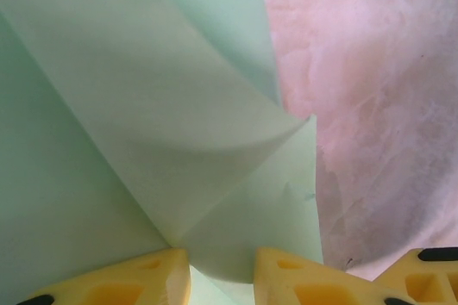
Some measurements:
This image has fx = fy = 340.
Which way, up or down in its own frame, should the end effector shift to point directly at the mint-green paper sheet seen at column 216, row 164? up
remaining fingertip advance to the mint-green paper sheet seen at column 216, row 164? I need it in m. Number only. 0.008
